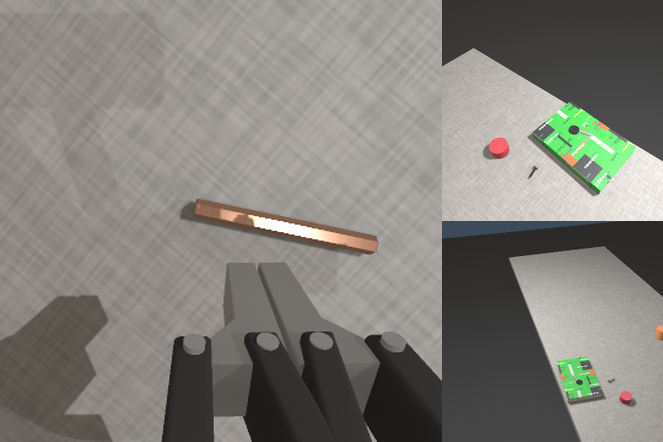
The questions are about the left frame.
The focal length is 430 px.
Looking at this frame, how far are the fingertips from the driver bit, in mm? Leave out the unit. Answer: 70
